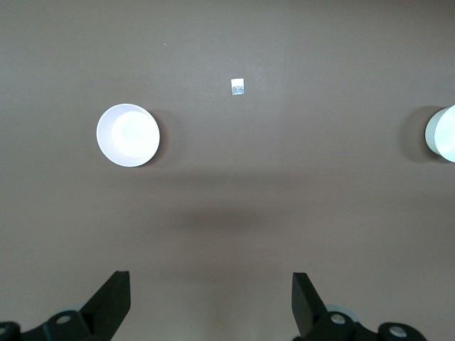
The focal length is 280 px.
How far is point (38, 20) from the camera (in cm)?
51.3
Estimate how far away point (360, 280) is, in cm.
64.4
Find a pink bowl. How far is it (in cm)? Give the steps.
Position in the image: (129, 136)
Edge pixels: (104, 111), (151, 158)
Apparent span = √((151 − 104)² + (158 − 111)²) = 66 px
Actual span ≈ 12.3 cm
Distance = focal length × actual span ÷ apparent span = 280 × 12.3 ÷ 66 = 52.2 cm
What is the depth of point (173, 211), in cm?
60.2
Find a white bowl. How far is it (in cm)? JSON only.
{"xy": [444, 134], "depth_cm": 54.3}
